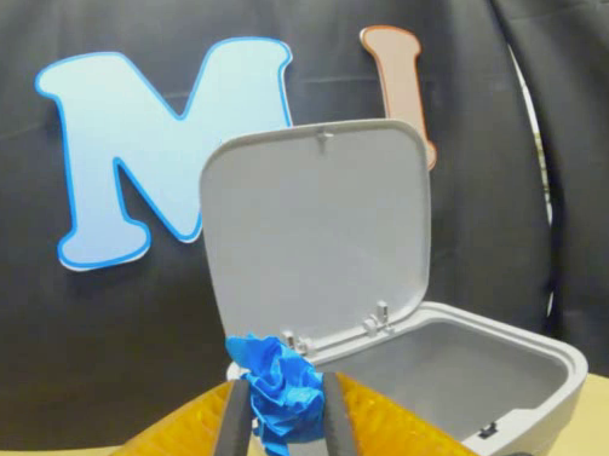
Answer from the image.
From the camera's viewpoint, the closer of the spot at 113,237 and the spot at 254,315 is the spot at 254,315.
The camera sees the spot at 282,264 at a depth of 31.9 centimeters.
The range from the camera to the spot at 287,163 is 30.1 centimeters.
